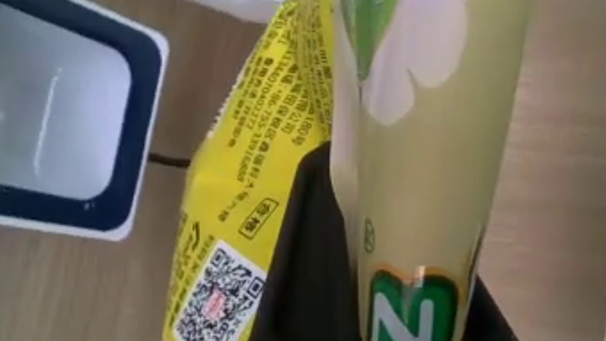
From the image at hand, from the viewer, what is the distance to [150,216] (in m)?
0.341

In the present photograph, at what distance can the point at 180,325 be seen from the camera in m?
0.143

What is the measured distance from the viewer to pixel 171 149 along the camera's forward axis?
1.135 feet

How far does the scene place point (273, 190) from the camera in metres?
0.142

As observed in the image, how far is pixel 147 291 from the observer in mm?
348

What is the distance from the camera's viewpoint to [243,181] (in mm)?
150

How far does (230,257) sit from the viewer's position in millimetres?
142

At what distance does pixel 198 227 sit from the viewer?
0.501 ft

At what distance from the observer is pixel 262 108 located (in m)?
0.156
